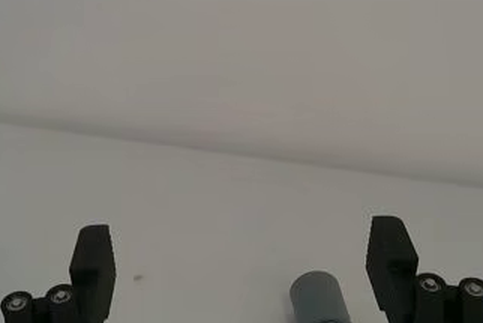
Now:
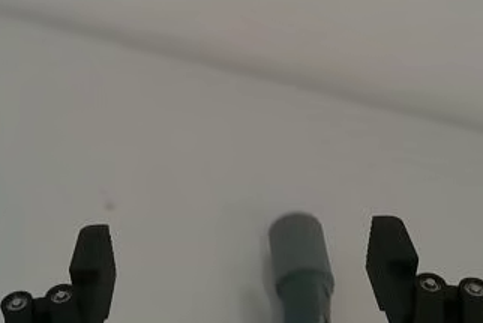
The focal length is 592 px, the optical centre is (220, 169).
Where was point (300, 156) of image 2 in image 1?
[313, 223]
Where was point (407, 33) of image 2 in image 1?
[401, 104]
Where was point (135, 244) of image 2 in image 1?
[165, 311]
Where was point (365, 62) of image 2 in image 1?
[365, 133]
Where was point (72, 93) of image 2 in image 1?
[97, 179]
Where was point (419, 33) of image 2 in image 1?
[412, 103]
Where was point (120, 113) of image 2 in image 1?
[142, 194]
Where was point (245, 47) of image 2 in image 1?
[254, 127]
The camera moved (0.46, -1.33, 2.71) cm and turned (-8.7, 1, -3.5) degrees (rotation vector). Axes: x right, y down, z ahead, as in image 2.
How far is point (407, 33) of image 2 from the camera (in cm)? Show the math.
Same point in image 1: (401, 104)
Lens distortion: small
Corrected for the turn = (401, 104) rotated by (8.7, -1, 3.5) degrees = (401, 23)
Parallax in y = 23 - 33 = -10 px
Pixels from centre = 23 - 169 = -146 px
Depth = (focal length * move down - pixels from centre * move ahead) / parallax = (592 * (-1.33) - (-146) * 2.71) / (-10) = (-787.36 - (-395.66)) / (-10) = -391.7 / (-10) = 39.2 cm
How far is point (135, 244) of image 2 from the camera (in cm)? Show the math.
Same point in image 1: (165, 311)
Lens distortion: small
Corrected for the turn = (165, 311) rotated by (8.7, -1, 3.5) degrees = (150, 215)
Parallax in y = 215 - 244 = -29 px
Pixels from centre = 215 - 169 = 46 px
Depth = (focal length * move down - pixels from centre * move ahead) / parallax = (592 * (-1.33) - 46 * 2.71) / (-29) = (-787.36 - 124.66) / (-29) = -912.02 / (-29) = 31.4 cm
